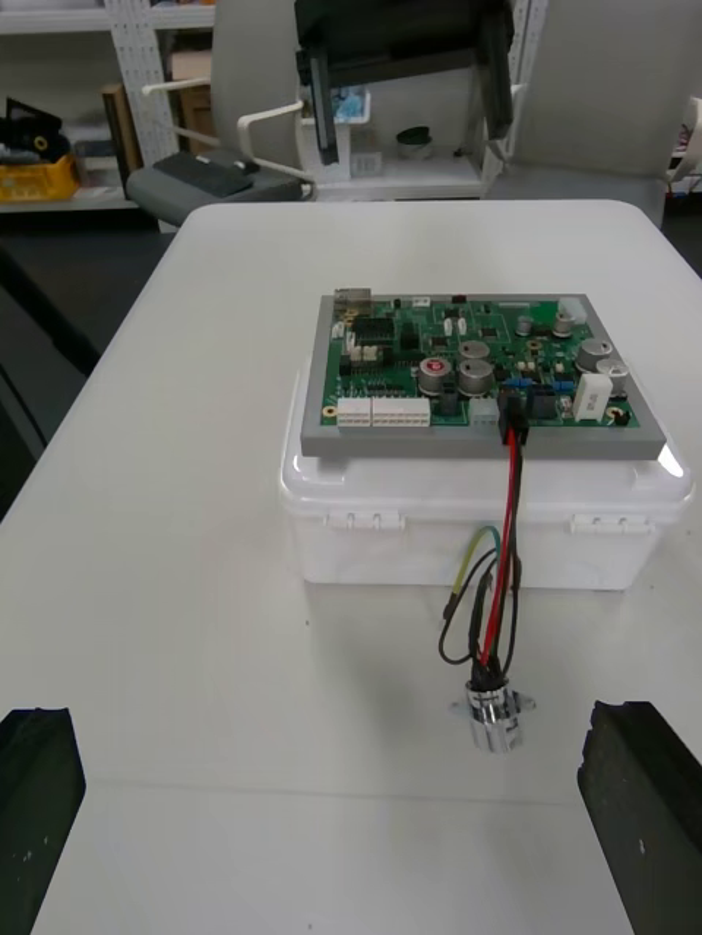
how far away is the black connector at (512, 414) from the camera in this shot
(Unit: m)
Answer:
0.301m
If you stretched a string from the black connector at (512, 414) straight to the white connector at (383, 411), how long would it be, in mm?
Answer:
68mm
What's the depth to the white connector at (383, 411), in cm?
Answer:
30.8cm
